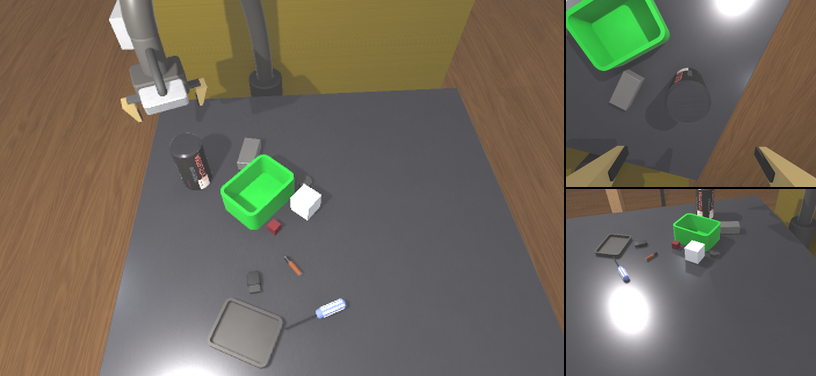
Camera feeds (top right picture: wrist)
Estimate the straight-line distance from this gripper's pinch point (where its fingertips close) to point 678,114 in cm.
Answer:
8.8

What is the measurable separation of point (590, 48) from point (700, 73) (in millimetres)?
205

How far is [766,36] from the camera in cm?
27.9

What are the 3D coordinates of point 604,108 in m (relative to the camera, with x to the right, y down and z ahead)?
(-0.202, 0.036, 0.324)

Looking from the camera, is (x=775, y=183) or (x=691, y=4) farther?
(x=691, y=4)

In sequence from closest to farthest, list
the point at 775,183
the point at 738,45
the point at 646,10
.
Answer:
the point at 775,183 < the point at 646,10 < the point at 738,45

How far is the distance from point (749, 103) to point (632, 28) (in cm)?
106.0

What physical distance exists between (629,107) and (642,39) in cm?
15.6

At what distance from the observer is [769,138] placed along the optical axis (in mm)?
1242

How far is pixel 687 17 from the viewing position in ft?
0.87

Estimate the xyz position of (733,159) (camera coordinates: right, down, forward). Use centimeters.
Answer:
(40.4, 62.5, 131.2)

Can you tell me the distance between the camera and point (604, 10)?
245 millimetres

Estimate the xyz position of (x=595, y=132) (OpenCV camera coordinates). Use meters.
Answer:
(-0.236, 0.096, 0.344)

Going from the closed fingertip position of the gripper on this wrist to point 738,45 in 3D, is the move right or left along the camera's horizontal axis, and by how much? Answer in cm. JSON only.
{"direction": "right", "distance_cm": 9.6}

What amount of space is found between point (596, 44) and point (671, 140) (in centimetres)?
26.3

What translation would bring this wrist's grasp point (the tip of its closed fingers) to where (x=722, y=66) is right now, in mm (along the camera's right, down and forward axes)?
(67, -103, 185)

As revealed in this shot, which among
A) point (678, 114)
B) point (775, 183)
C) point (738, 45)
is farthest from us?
point (738, 45)

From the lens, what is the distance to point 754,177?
1.39 m

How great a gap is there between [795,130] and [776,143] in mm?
200

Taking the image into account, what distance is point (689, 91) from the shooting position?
185mm

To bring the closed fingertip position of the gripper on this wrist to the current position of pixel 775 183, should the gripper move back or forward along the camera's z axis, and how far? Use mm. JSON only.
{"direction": "back", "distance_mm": 25}

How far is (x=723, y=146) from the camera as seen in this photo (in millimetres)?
1262

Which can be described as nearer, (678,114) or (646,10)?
(678,114)

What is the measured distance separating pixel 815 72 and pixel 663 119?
1255 millimetres

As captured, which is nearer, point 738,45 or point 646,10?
point 646,10

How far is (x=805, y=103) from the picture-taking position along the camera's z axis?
1.14m

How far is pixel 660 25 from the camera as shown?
21.6 cm
